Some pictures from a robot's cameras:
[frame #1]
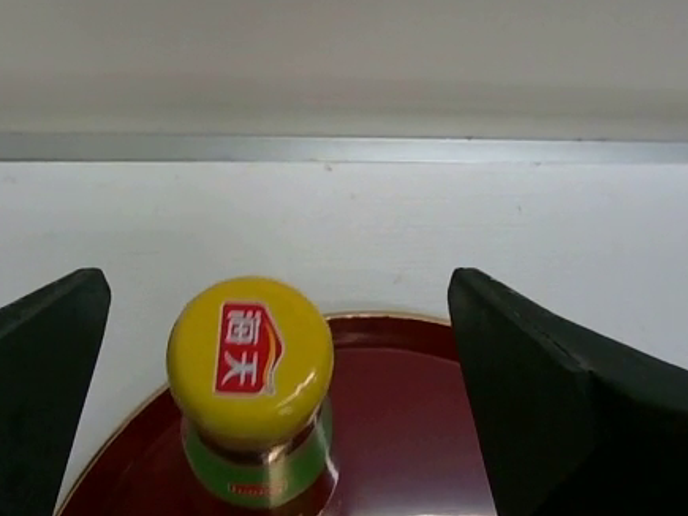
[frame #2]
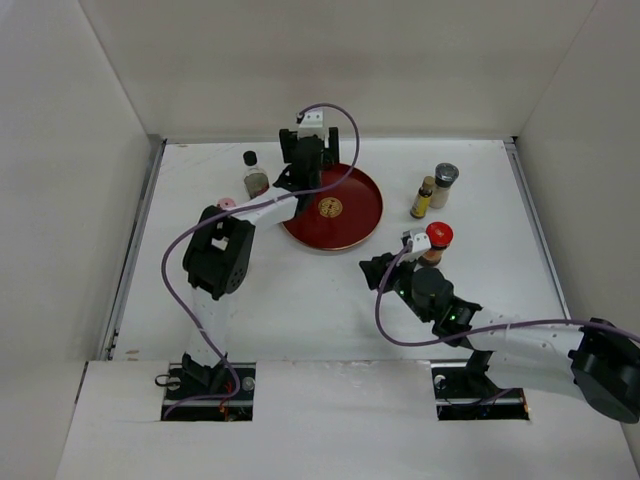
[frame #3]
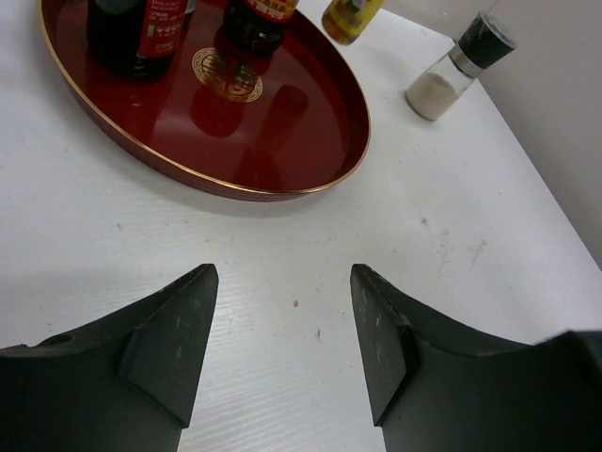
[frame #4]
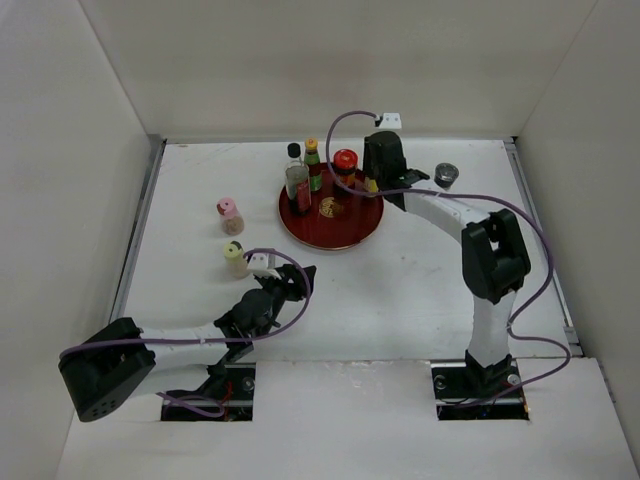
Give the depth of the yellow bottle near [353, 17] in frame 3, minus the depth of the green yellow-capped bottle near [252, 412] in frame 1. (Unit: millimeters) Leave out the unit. 235
